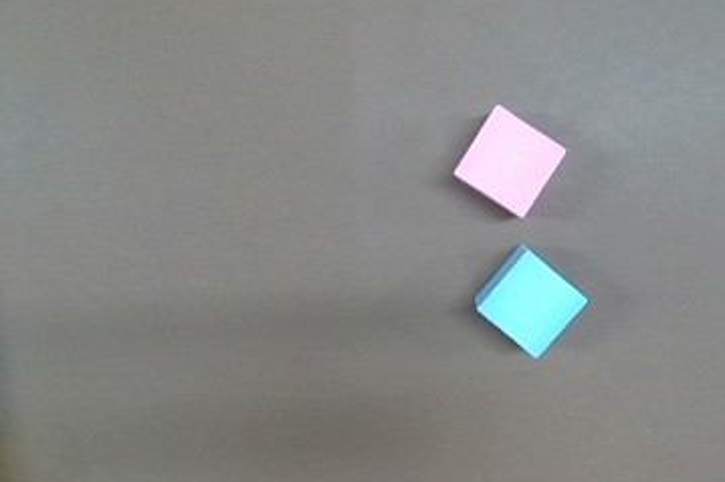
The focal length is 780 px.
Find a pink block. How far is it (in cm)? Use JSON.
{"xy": [509, 162], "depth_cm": 57.6}
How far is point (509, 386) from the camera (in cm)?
65.8
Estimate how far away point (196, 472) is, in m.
0.682
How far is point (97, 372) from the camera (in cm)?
67.0
